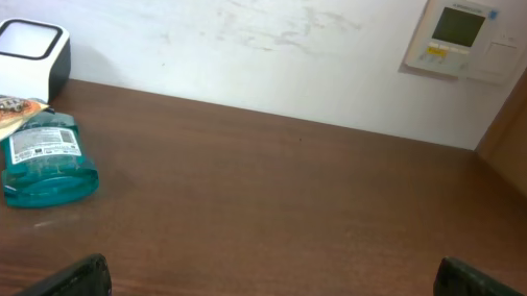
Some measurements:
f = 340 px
In this wrist-cam shot, is the teal bottle at (50, 172) on the left or the right side of the fingers?
[A] right [B] left
B
